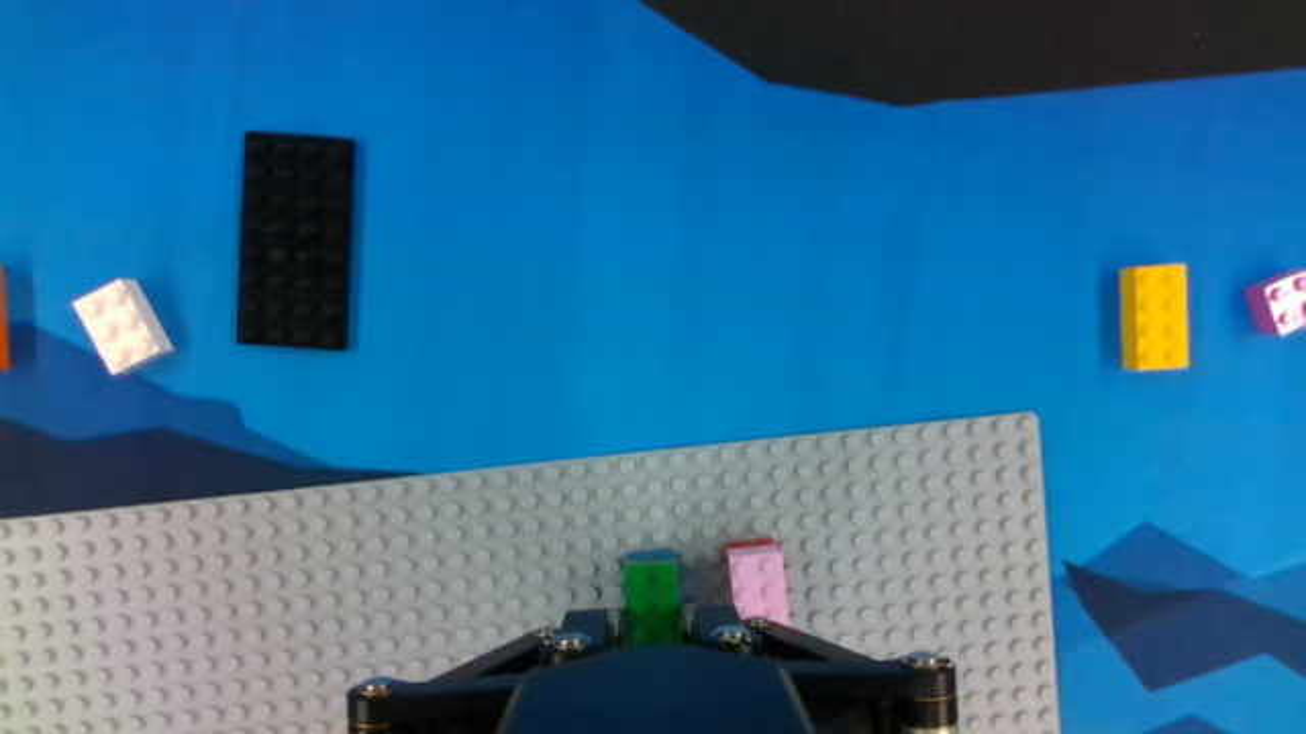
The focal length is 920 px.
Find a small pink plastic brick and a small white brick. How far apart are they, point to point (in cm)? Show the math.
Small pink plastic brick: at (756, 584), depth: about 27.9 cm
Small white brick: at (123, 325), depth: about 27.2 cm
Offset across the image: about 20.2 cm
Depth offset = 27.9 - 27.2 = 0.7 cm
Straight-line distance = sqrt(offset across the image^2 + depth offset^2) = sqrt(20.2^2 + 0.7^2) = 20.2 cm
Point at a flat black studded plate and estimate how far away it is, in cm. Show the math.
Position in the image: (300, 241)
Edges: (291, 346), (301, 134)
Span in the image = sqrt((301 - 291)^2 + (346 - 134)^2) = 212 px
Actual span: about 6.4 cm
Depth = focal length * actual span / span in the image = 920 * 6.4 / 212 = 27.8 cm
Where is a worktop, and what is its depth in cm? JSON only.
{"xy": [713, 243], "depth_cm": 29.0}
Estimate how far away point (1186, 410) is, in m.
0.301
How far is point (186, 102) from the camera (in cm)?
28.0
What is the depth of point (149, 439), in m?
0.285
